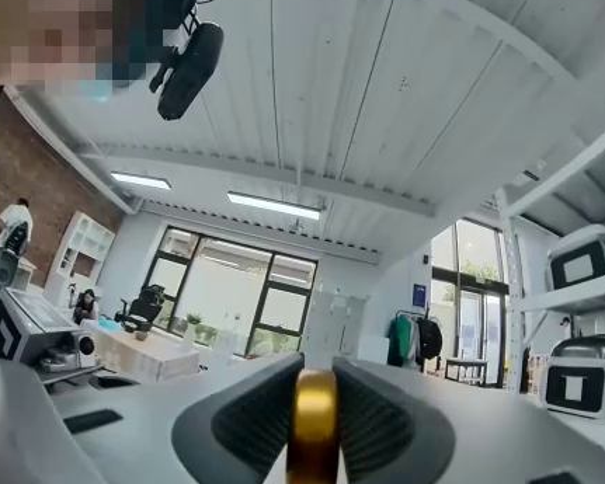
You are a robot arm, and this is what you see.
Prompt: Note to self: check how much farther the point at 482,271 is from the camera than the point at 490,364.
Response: The range offset of the point at 482,271 beyond the point at 490,364 is 0.82m.

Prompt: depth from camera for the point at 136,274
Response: The camera sees the point at 136,274 at a depth of 3.54m.

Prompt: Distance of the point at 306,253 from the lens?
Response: The point at 306,253 is at a depth of 3.90m.

